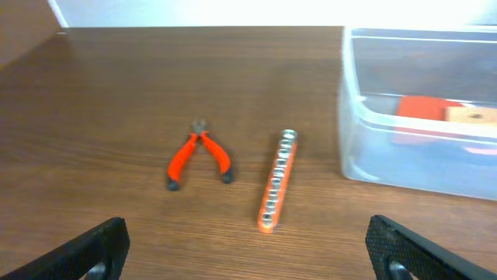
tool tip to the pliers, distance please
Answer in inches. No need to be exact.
9
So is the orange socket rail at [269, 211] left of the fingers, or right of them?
right
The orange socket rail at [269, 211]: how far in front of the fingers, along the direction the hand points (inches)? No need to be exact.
5
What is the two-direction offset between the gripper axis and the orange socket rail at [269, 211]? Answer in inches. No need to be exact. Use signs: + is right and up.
[1, -4]
